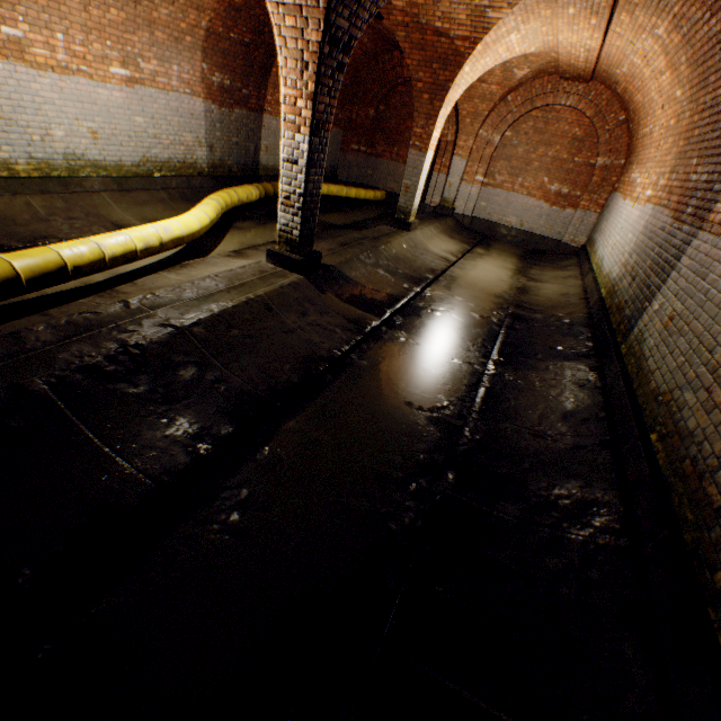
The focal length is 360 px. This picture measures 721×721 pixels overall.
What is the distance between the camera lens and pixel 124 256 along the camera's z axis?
4.75 metres

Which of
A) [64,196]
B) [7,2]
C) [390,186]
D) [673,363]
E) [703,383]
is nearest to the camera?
[703,383]

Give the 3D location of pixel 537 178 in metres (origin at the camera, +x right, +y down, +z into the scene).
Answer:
(5.93, -6.08, 12.05)

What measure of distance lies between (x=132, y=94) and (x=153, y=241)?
14.1 feet

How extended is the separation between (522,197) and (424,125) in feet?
19.2

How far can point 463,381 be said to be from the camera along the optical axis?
475cm

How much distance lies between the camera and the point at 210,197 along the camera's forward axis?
24.1 ft

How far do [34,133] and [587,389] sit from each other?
9349 millimetres

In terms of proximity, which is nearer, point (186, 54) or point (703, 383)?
point (703, 383)

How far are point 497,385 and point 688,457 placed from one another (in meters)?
2.10

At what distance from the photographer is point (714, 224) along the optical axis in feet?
12.0

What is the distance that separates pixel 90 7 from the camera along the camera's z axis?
595 cm

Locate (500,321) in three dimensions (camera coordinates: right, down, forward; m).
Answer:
(2.63, -0.73, 6.76)

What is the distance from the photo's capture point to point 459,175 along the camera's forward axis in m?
12.5

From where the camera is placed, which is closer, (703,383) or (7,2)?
(703,383)

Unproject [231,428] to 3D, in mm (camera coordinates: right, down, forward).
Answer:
(-1120, 592, 3131)

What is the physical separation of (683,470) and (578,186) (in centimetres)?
1209

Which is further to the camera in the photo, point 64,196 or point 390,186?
point 390,186

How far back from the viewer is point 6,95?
5574 millimetres

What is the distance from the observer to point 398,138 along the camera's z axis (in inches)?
539

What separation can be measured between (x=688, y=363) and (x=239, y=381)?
13.4ft

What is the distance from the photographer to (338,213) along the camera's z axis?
12.0 m

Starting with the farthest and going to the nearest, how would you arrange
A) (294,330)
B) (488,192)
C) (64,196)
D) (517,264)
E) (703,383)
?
(488,192), (517,264), (64,196), (294,330), (703,383)
